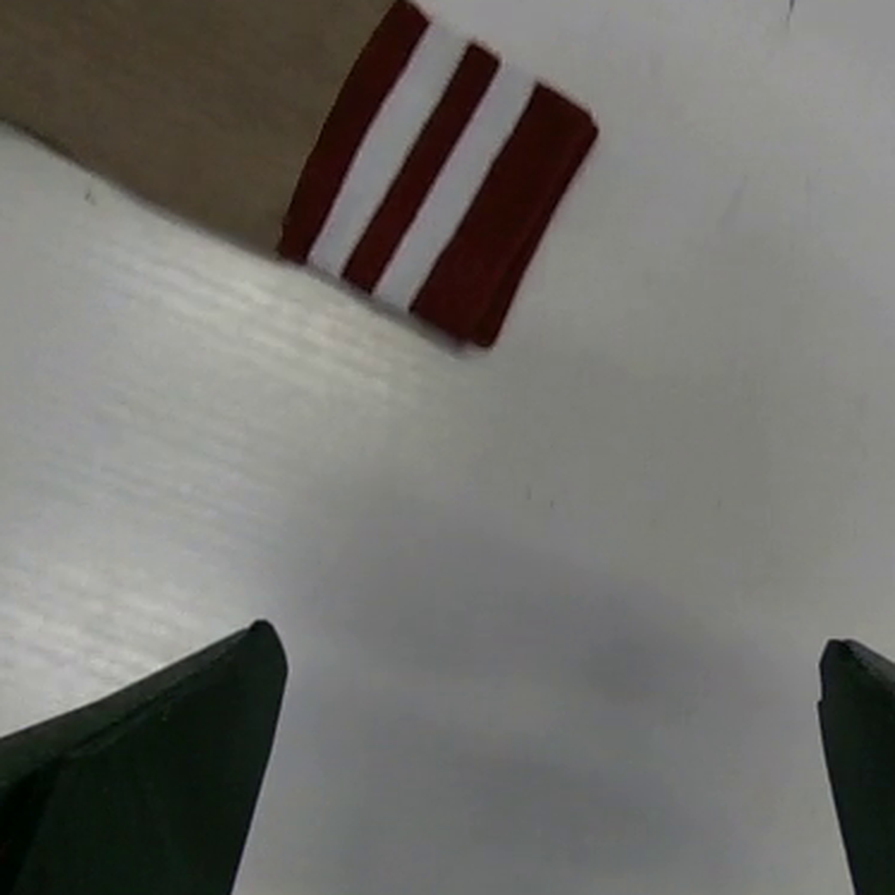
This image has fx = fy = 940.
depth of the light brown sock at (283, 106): 24 cm
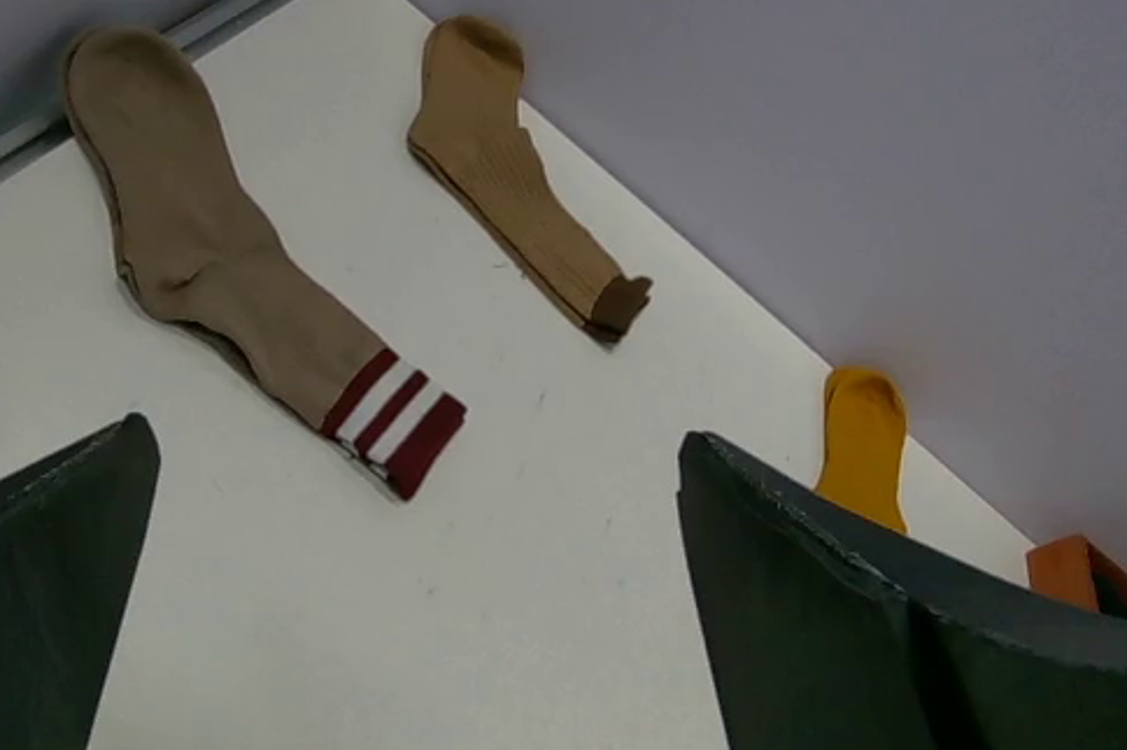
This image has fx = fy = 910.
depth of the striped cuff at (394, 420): 49 cm
